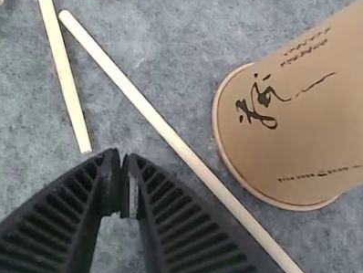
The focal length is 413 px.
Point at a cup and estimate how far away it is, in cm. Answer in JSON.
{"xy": [327, 111], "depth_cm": 12.9}
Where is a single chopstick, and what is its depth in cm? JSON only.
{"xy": [163, 134], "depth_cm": 17.6}
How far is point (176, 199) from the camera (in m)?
0.110
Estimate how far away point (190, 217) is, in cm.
10.0
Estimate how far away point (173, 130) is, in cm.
18.1
